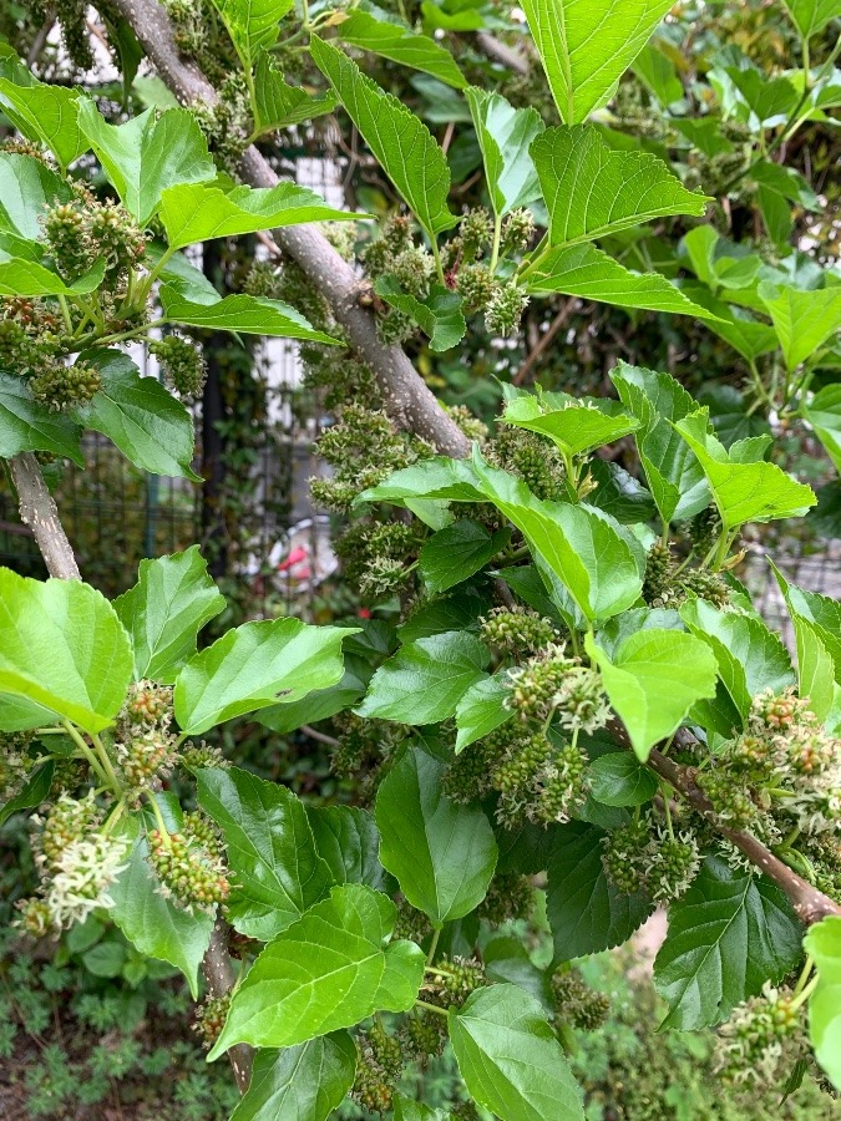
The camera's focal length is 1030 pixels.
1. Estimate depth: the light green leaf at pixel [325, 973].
approximately 10.4 inches
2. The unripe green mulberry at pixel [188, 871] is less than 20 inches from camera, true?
yes
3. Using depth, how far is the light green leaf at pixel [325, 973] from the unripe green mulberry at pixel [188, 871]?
approximately 1.8 inches
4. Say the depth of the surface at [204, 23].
approximately 15.6 inches
